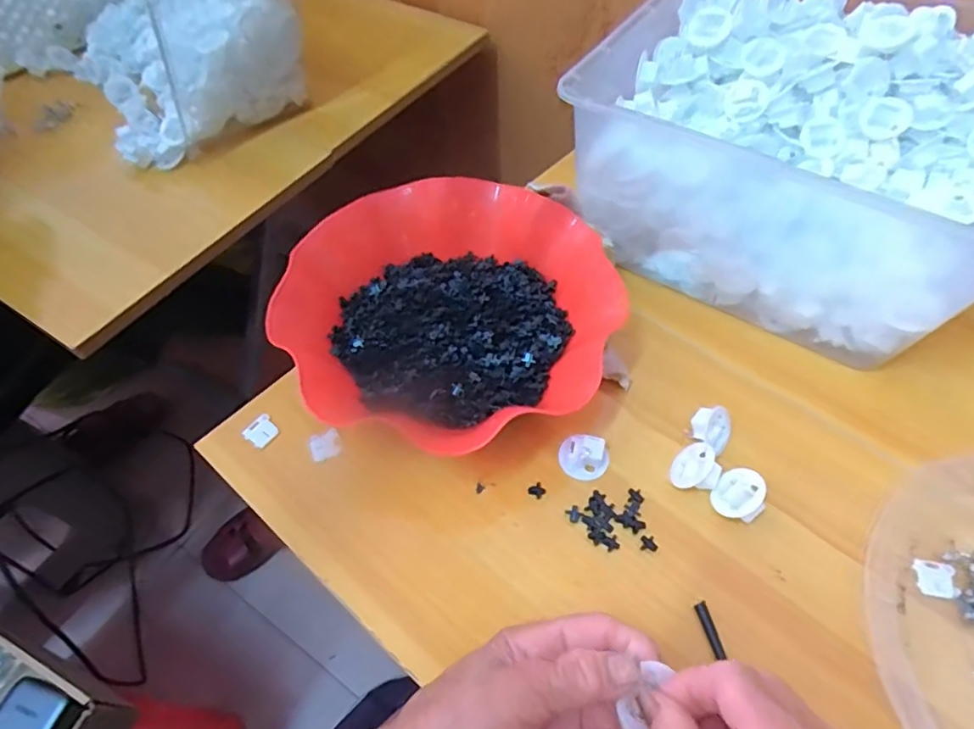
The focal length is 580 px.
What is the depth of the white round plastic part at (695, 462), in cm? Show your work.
Endpoints: (669, 470), (721, 470)
Physical size ≈ 3.3 cm
Size in pixels = 721 - 669 = 52 px
Distance from the camera = focal length × physical size / size in pixels = 580 × 3.3 / 52 = 36.8 cm
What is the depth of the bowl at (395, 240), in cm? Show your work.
Endpoints: (264, 318), (627, 316)
Physical size ≈ 26.0 cm
Size in pixels = √((627 - 264)² + (318 - 316)²) = 363 px
Distance from the camera = focal length × physical size / size in pixels = 580 × 26.0 / 363 = 41.5 cm
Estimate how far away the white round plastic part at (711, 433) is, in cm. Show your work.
Endpoints: (717, 406), (717, 455)
Physical size ≈ 3.4 cm
Size in pixels = 455 - 406 = 49 px
Distance from the camera = focal length × physical size / size in pixels = 580 × 3.4 / 49 = 40.2 cm
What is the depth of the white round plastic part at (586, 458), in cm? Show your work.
Endpoints: (557, 457), (609, 457)
Physical size ≈ 3.3 cm
Size in pixels = 609 - 557 = 52 px
Distance from the camera = focal length × physical size / size in pixels = 580 × 3.3 / 52 = 36.8 cm
